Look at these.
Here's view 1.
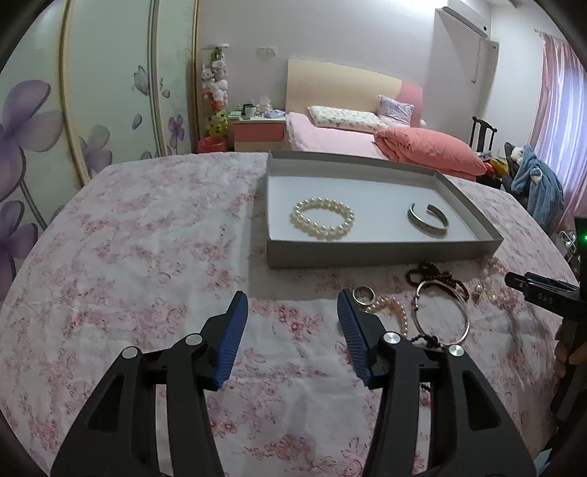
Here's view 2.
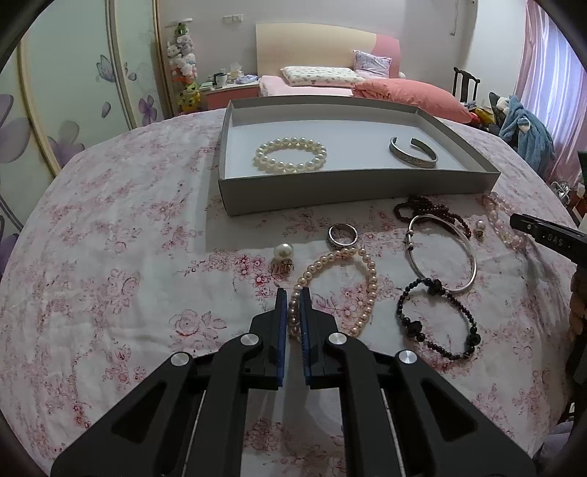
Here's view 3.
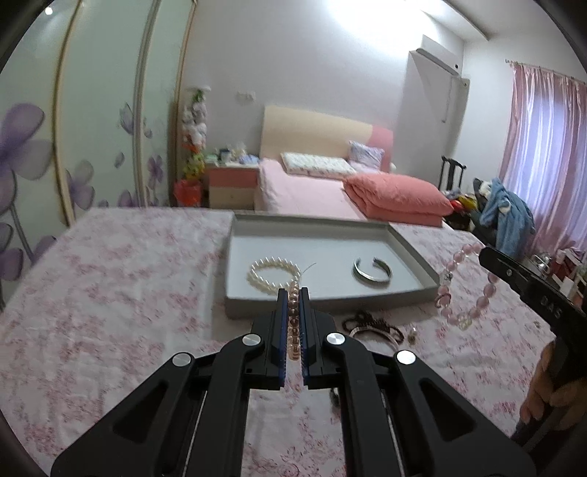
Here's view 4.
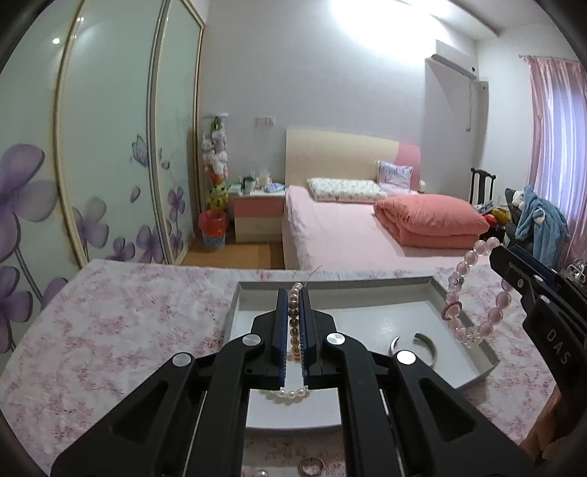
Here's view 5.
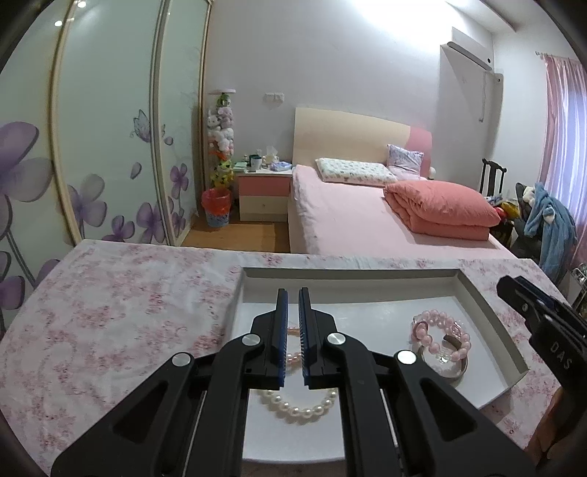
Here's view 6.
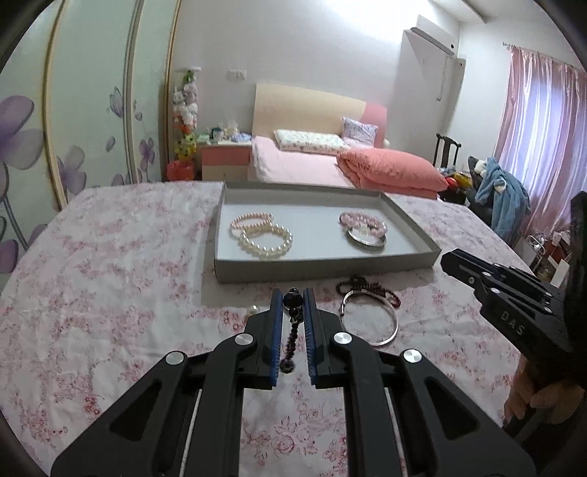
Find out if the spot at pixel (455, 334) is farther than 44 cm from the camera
No
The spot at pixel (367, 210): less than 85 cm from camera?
Yes
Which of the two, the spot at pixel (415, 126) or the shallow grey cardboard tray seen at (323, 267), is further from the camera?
Probably the spot at pixel (415, 126).
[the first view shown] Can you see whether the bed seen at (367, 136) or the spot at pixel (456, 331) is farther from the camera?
The bed seen at (367, 136), by depth.
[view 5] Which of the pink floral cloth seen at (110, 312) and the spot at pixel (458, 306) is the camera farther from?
The spot at pixel (458, 306), by depth.
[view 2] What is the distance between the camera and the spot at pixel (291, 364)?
The camera is 10.5 cm from the spot at pixel (291, 364).
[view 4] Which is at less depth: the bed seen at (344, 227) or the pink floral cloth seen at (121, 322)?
It looks like the pink floral cloth is nearer.
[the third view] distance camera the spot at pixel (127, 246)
Estimated at 31.3 cm.
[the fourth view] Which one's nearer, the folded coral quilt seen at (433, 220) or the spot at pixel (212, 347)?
Going with the spot at pixel (212, 347).
